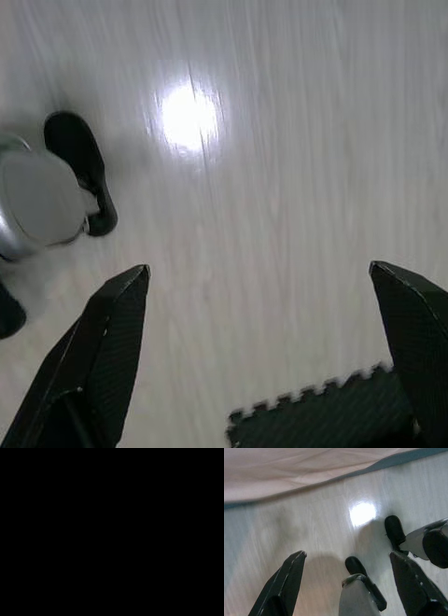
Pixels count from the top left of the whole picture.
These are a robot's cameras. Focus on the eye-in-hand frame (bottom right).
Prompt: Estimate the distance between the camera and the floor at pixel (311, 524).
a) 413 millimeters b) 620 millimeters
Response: b) 620 millimeters

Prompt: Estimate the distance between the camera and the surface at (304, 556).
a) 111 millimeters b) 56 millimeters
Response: a) 111 millimeters

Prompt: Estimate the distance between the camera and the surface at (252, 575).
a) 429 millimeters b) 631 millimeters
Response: b) 631 millimeters

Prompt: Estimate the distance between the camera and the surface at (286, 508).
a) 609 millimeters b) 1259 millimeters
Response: a) 609 millimeters

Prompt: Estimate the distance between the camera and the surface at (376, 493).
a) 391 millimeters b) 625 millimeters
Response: b) 625 millimeters

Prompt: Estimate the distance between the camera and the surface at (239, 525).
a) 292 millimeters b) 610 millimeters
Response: b) 610 millimeters

